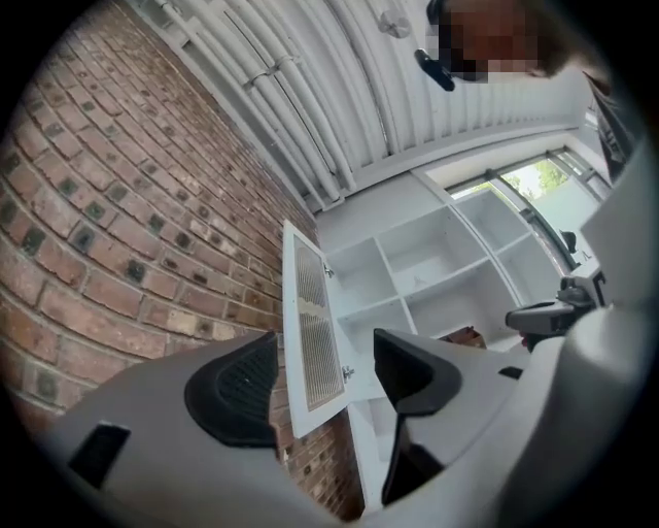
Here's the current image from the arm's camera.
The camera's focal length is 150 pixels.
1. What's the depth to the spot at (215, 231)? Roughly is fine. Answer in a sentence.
In camera coordinates, the spot at (215, 231) has a depth of 0.39 m.
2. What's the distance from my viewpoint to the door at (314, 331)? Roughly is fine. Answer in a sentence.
The door at (314, 331) lies at roughly 0.45 m from the camera.
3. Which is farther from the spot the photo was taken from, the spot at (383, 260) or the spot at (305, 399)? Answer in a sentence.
Of the spot at (383, 260) and the spot at (305, 399), the camera is farther from the spot at (383, 260).
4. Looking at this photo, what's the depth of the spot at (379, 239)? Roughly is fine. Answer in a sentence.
The depth of the spot at (379, 239) is 0.74 m.
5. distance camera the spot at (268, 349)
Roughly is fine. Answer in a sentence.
The estimated depth of the spot at (268, 349) from the camera is 0.07 m.
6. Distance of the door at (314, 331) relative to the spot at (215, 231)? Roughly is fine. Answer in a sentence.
The actual distance between the spot at (215, 231) and the door at (314, 331) is close to 0.42 m.
